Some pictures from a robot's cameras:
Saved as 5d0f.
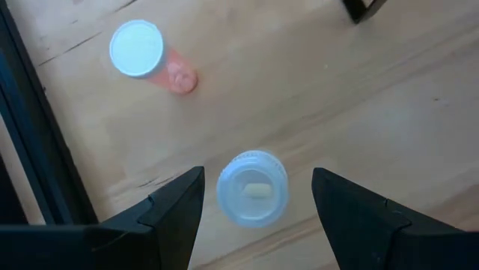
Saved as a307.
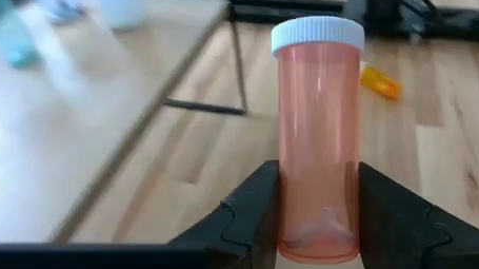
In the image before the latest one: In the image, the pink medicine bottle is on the left.
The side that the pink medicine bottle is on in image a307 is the right.
